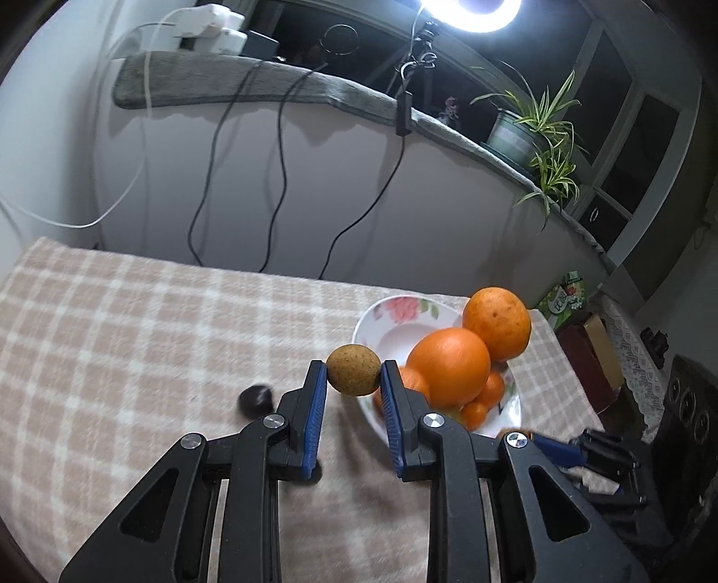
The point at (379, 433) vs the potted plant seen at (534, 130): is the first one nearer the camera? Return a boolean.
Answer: True
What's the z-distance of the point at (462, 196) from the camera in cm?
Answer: Roughly 44.8 centimetres.
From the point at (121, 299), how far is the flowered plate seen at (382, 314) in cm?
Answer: Roughly 22.9 centimetres.
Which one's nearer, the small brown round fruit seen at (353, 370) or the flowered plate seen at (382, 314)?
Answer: The small brown round fruit.
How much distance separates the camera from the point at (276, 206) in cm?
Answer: Roughly 39.8 centimetres.
